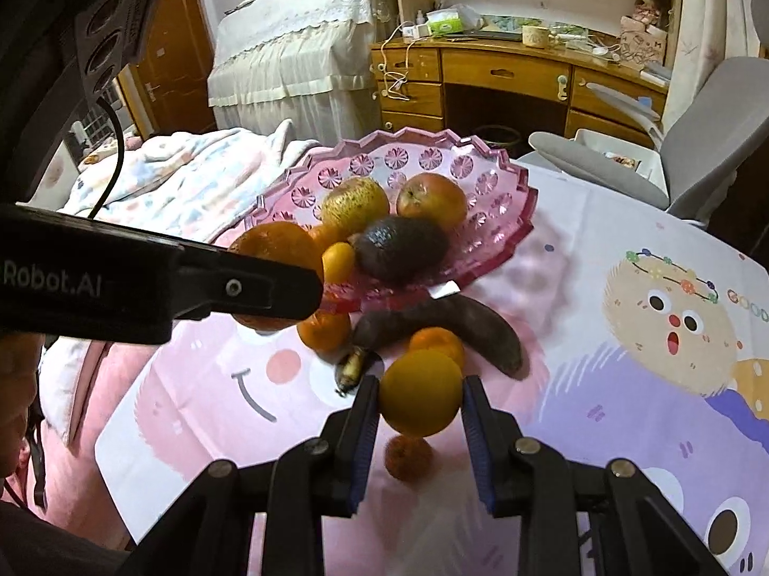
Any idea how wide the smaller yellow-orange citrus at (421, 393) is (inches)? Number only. 1.2
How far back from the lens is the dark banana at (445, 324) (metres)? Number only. 0.247
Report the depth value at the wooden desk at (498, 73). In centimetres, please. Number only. 91.3
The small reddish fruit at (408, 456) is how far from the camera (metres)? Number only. 0.184
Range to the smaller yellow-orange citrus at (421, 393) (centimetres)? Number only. 10.9
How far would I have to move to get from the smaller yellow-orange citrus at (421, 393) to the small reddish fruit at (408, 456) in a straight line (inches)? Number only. 3.9
